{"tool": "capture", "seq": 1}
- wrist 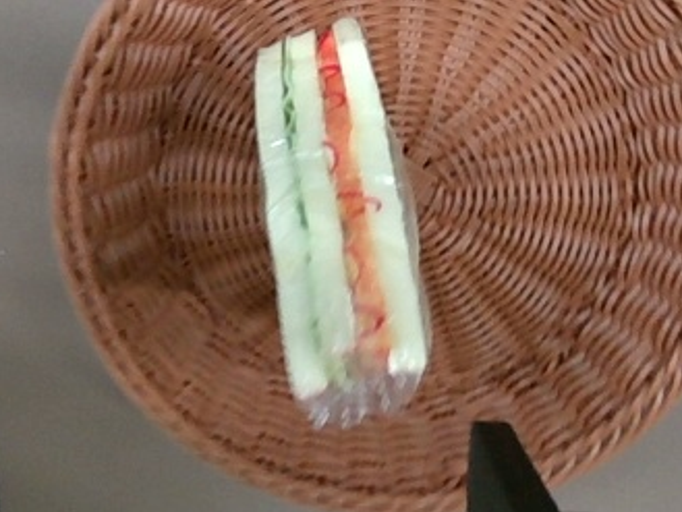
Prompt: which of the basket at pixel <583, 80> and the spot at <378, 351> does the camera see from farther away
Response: the basket at pixel <583, 80>

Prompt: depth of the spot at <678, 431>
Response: roughly 17.0 in

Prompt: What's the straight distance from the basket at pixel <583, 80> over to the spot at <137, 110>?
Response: roughly 7.8 in

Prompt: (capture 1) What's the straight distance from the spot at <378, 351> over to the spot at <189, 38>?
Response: roughly 6.4 in

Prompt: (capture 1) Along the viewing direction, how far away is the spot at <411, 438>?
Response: roughly 15.7 in

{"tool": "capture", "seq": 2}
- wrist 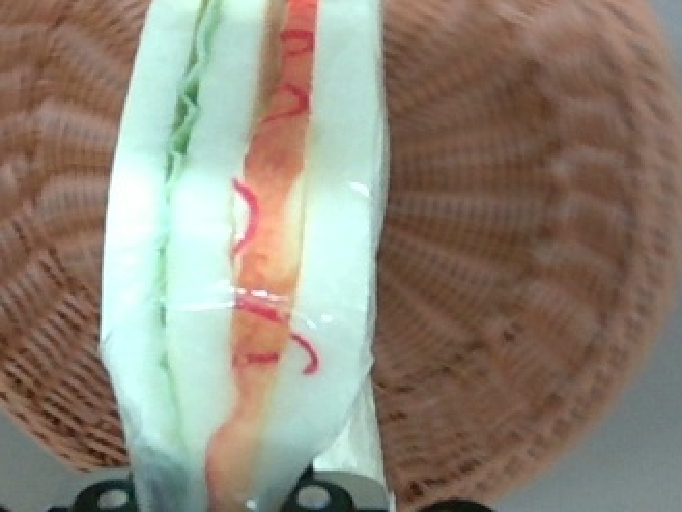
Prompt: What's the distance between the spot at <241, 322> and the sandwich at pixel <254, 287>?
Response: roughly 0.2 in

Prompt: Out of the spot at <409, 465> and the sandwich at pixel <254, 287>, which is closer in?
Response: the sandwich at pixel <254, 287>

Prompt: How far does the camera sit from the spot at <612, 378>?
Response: roughly 12.0 in

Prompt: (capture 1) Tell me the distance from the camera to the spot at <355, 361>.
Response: roughly 10.9 in

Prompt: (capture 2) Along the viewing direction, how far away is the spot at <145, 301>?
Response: roughly 5.1 in

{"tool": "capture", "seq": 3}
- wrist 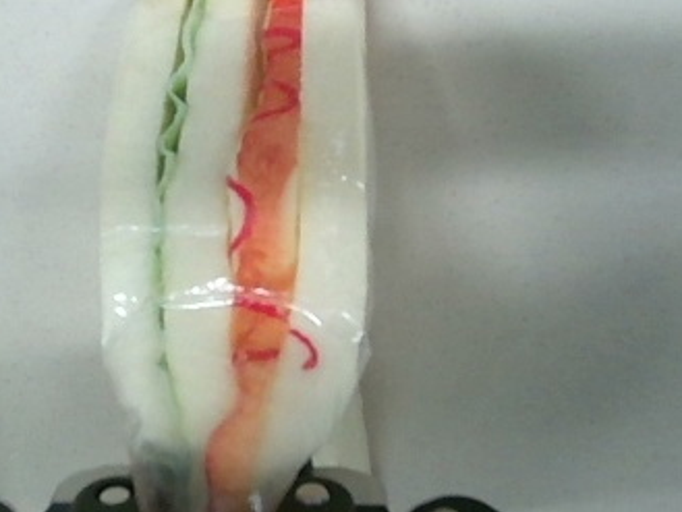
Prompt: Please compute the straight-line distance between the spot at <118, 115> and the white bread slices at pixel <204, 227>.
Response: roughly 1.2 in

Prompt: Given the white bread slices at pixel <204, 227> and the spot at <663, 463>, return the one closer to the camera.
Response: the white bread slices at pixel <204, 227>

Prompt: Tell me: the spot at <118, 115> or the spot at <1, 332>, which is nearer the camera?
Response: the spot at <118, 115>

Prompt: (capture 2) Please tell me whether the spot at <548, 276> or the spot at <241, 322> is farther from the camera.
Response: the spot at <548, 276>

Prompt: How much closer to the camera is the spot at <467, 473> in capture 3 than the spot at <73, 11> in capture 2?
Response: 3.7 in

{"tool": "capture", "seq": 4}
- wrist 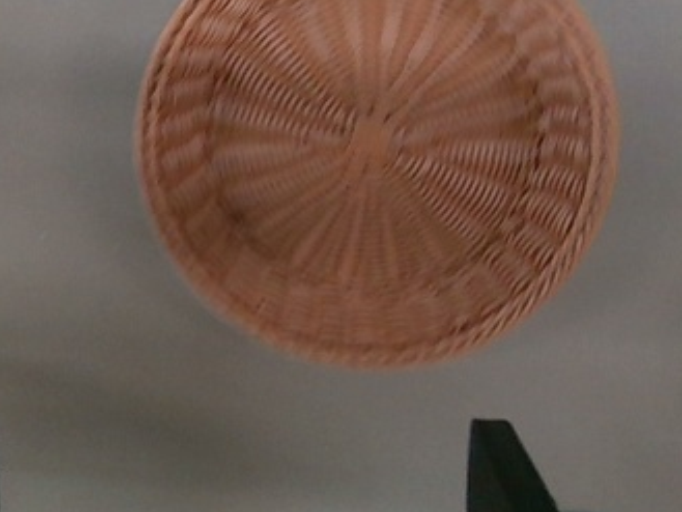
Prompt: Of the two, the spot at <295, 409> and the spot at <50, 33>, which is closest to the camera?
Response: the spot at <50, 33>

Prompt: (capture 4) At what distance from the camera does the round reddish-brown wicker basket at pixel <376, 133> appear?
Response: roughly 20.9 in

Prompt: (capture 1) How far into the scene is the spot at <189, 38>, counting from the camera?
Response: roughly 13.5 in

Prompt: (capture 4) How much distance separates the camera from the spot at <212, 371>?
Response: roughly 24.0 in

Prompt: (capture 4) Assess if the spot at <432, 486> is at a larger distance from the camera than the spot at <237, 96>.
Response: yes

